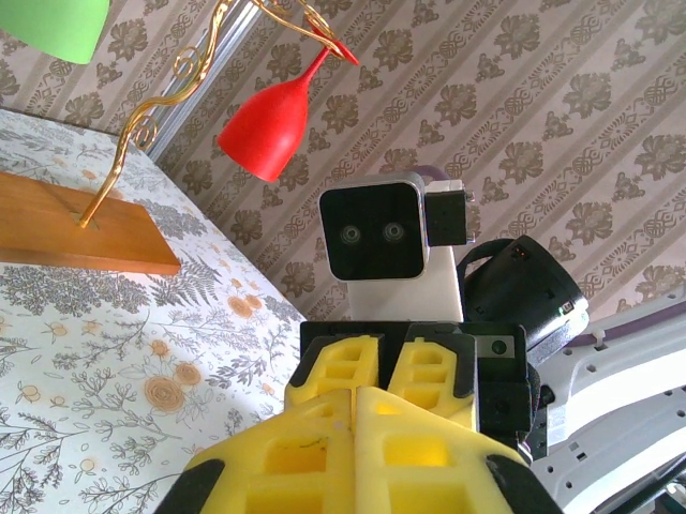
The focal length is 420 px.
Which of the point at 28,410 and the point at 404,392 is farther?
the point at 28,410

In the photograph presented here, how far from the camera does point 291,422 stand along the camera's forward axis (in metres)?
0.075

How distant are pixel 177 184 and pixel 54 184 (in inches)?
12.78

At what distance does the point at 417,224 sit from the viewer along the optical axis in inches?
6.55

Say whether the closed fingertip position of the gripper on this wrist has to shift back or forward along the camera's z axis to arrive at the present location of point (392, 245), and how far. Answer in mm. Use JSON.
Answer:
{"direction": "forward", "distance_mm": 78}

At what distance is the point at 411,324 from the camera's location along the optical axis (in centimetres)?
16.9

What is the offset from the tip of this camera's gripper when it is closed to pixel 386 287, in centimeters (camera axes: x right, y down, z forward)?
(1.6, -2.1, 9.1)

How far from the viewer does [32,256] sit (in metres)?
0.384

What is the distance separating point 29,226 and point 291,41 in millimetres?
535

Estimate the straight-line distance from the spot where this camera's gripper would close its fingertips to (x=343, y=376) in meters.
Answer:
0.046

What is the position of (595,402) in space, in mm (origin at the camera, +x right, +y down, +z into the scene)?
(174, 101, 290)

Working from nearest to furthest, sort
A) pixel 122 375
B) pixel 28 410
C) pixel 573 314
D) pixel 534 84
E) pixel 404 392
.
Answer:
pixel 404 392 → pixel 573 314 → pixel 28 410 → pixel 122 375 → pixel 534 84

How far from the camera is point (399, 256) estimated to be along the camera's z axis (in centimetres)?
17.3

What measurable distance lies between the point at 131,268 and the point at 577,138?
0.661 m

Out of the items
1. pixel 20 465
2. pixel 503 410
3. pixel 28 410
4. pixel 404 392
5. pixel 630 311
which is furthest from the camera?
pixel 630 311

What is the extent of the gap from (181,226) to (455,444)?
65.5cm

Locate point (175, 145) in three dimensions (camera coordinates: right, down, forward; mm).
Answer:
(-338, -222, 818)

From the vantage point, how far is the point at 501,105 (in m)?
0.669

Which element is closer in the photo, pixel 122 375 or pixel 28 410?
pixel 28 410

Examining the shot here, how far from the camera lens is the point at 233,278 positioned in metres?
0.642

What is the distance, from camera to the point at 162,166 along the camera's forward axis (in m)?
0.830

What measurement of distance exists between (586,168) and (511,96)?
0.535 ft

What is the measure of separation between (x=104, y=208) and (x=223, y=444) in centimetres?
52.8

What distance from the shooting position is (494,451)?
0.064 metres

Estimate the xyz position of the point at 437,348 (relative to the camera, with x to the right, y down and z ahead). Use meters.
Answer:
(0.032, 0.032, 0.146)

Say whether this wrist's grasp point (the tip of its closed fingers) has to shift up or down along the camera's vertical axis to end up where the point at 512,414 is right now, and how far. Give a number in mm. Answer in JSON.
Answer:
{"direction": "down", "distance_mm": 29}

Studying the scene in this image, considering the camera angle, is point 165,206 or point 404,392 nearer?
point 404,392
